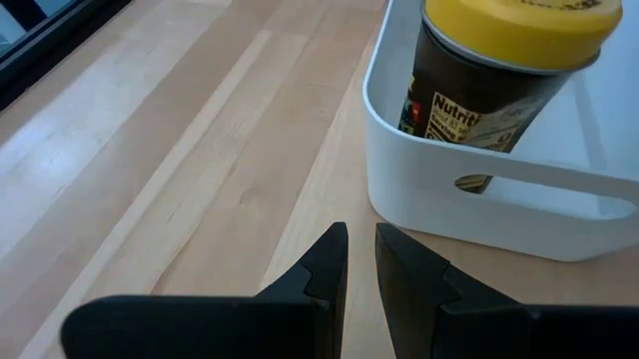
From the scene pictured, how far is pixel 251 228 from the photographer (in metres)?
0.181

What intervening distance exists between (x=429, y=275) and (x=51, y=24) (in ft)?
1.165

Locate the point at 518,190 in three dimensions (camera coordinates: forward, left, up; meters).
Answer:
(0.180, -0.110, -0.005)

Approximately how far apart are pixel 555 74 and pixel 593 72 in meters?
0.155

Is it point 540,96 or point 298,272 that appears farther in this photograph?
point 540,96

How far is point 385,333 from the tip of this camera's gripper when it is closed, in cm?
6.8

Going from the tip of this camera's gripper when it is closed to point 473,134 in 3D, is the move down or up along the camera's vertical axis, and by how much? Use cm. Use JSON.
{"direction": "up", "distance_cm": 3.6}

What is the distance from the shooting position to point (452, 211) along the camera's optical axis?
0.142 m

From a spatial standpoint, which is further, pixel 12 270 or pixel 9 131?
pixel 9 131

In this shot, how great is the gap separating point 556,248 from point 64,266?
0.252m

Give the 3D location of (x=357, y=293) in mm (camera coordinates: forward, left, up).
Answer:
(160, -18, -55)

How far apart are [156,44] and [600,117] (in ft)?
1.077

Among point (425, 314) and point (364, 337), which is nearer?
point (425, 314)

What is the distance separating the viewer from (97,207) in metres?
0.193

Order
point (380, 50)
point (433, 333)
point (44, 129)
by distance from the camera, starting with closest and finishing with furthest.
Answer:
point (433, 333)
point (380, 50)
point (44, 129)

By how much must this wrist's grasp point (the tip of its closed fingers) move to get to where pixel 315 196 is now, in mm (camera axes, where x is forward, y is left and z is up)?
(80, 15, 11)

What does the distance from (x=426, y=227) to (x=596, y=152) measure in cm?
11.5

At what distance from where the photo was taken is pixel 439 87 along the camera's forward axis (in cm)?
10.7

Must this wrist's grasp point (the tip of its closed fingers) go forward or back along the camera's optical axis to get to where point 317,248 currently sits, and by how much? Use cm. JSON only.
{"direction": "back", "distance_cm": 2.6}

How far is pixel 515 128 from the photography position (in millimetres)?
114

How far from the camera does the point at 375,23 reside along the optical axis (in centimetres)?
27.9

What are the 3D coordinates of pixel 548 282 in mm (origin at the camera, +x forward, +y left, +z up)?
(158, -112, -50)

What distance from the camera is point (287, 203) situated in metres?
0.188

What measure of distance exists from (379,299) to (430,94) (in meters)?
0.100

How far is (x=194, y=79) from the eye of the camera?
0.250 metres

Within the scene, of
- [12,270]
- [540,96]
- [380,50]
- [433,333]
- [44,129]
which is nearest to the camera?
[433,333]

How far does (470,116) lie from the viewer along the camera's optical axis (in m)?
0.109
